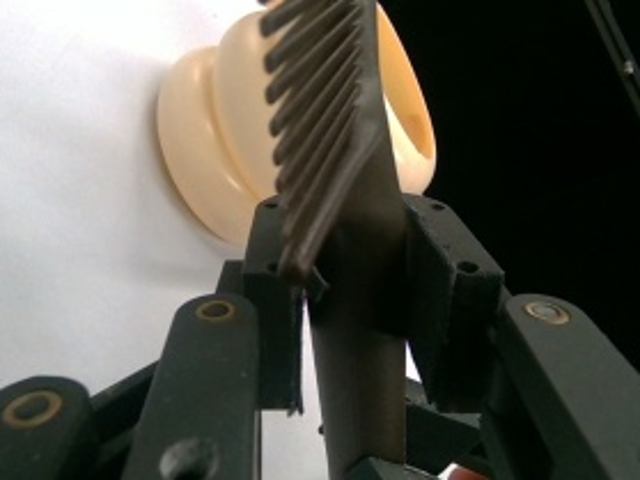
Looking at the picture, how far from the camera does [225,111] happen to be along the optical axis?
19.3cm

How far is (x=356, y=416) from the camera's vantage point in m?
0.10

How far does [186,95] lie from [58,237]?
80 mm

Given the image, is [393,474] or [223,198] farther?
[223,198]

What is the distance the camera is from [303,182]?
0.08 meters

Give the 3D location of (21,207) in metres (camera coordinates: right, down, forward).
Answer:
(-0.095, -0.010, 0.153)

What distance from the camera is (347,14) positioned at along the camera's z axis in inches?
2.99

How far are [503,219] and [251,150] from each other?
1.07m

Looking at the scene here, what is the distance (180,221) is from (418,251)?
0.15m

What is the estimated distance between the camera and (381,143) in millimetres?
85

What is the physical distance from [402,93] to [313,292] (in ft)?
0.61

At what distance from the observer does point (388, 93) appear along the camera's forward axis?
256 millimetres

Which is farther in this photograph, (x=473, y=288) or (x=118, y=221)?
(x=118, y=221)

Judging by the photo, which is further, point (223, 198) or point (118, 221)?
point (223, 198)

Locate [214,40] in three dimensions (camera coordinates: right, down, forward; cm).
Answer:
(-6.3, -11.9, 29.2)

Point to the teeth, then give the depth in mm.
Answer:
[324, 81], 77 mm

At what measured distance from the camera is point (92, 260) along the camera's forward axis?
0.17m

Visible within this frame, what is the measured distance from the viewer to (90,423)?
0.186 ft
